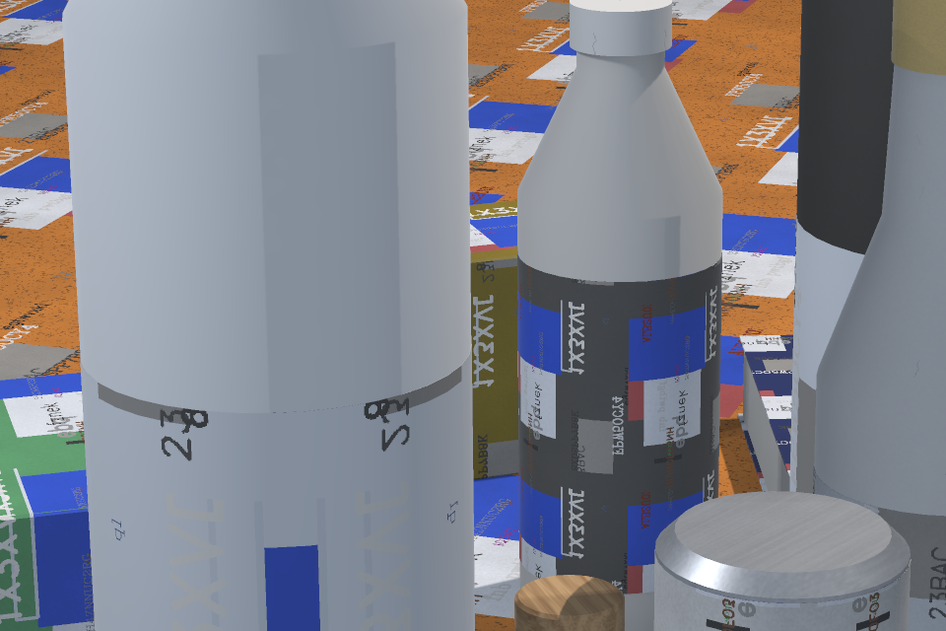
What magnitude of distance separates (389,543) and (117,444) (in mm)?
63

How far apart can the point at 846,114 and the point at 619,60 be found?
0.138 metres

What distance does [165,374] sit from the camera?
625mm

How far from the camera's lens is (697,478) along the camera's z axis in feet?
2.890

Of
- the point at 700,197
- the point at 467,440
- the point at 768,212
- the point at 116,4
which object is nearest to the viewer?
the point at 116,4

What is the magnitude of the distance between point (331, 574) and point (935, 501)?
0.141 m

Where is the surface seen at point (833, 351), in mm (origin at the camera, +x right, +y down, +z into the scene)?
(84, 8, 686)

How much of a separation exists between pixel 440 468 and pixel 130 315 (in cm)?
7.7

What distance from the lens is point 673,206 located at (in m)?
0.850

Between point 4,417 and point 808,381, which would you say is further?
point 4,417

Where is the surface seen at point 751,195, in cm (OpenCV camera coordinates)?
(12.8, -5.5, 135.8)

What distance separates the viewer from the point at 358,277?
61.9 centimetres

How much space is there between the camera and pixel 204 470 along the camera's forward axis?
0.629 meters

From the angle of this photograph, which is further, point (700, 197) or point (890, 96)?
point (700, 197)

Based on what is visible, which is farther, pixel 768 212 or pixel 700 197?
pixel 768 212

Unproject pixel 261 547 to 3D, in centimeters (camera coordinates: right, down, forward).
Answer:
(-4.5, 5.0, 63.2)

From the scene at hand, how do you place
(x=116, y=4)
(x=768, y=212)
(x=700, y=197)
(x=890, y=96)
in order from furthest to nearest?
(x=768, y=212), (x=700, y=197), (x=890, y=96), (x=116, y=4)

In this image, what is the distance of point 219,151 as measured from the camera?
1.987ft

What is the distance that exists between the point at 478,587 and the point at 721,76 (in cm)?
70.8

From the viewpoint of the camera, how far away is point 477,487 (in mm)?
1008

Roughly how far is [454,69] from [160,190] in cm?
6.9

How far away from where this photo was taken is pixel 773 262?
125.7cm

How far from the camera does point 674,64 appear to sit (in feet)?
5.299
